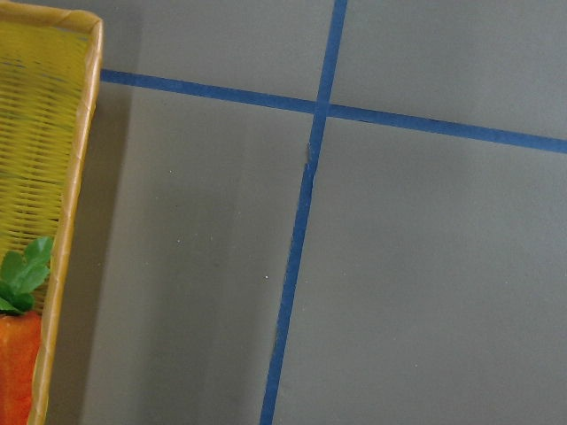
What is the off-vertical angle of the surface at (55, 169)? 84 degrees
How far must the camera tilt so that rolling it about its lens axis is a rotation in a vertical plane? 86 degrees
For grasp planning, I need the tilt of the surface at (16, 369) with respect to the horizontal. 16 degrees
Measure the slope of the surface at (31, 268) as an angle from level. 21 degrees
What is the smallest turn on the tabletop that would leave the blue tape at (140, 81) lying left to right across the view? 9 degrees
